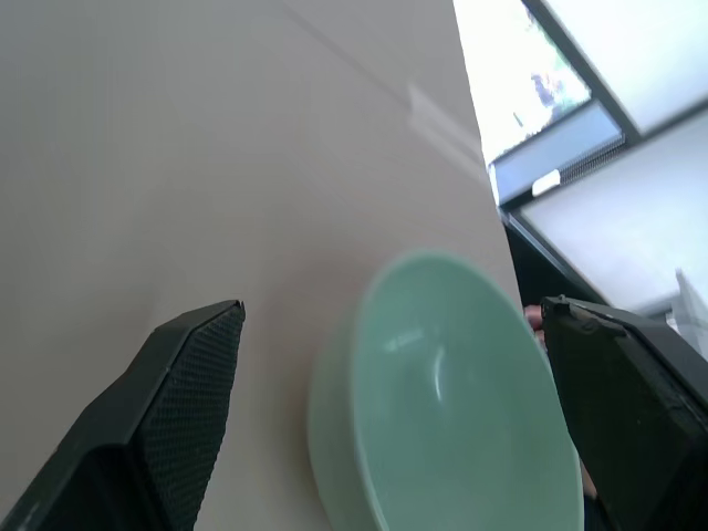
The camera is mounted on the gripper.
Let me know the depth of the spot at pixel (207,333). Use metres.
0.081
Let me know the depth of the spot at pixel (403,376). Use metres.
0.215
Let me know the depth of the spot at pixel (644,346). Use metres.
0.069
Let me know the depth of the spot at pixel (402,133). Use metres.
0.379
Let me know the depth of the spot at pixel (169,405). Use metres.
0.065
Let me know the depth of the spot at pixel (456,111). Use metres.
0.501
